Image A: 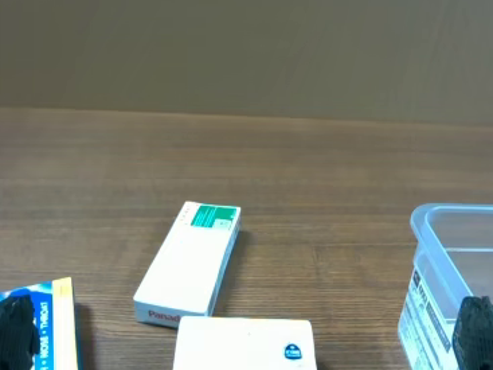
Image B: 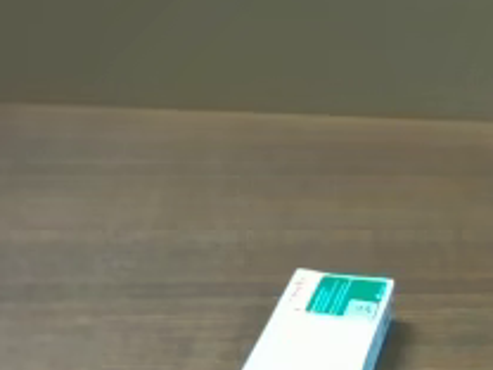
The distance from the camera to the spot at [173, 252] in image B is 458 millimetres.
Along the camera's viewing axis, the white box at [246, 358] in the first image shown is 244 millimetres out.
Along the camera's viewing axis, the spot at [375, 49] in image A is 571 millimetres out.
